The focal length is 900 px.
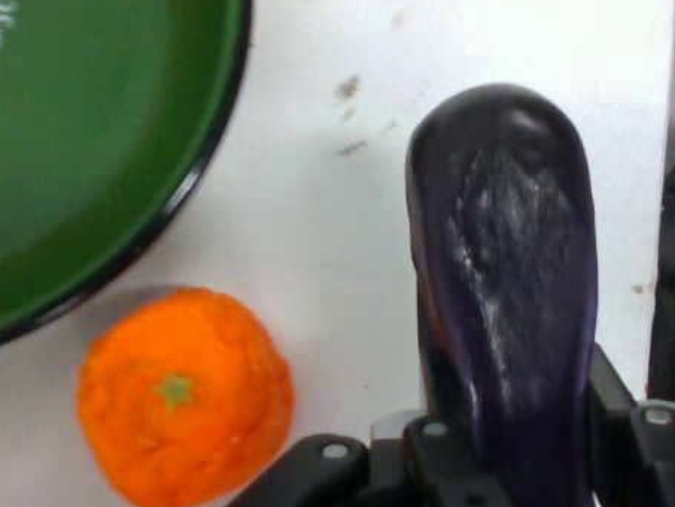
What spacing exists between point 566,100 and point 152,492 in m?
0.18

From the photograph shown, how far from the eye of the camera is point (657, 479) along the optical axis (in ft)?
0.40

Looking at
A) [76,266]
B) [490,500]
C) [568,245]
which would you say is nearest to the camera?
[490,500]

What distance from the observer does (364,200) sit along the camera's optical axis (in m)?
0.29

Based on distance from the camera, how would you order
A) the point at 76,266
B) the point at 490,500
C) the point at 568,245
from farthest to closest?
1. the point at 76,266
2. the point at 568,245
3. the point at 490,500

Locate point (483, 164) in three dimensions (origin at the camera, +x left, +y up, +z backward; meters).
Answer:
(-0.027, 0.016, -0.167)

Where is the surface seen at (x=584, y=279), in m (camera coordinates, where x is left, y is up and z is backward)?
(-0.046, -0.005, -0.168)

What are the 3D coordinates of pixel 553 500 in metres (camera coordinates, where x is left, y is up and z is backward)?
(-0.040, -0.046, -0.165)

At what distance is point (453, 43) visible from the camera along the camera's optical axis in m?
0.30

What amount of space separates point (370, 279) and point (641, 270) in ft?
0.28

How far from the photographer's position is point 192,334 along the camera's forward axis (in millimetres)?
237

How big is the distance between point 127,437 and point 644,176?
7.02 inches

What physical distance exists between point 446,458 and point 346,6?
19.8 cm

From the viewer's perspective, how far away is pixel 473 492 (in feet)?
0.40

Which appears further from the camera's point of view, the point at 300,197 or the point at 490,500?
the point at 300,197

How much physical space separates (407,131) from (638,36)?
0.08 metres

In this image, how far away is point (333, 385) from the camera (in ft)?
0.91

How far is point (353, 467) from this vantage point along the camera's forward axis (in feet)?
0.47

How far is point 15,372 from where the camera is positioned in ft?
0.91

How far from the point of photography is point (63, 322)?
0.922ft

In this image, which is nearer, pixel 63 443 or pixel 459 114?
pixel 459 114
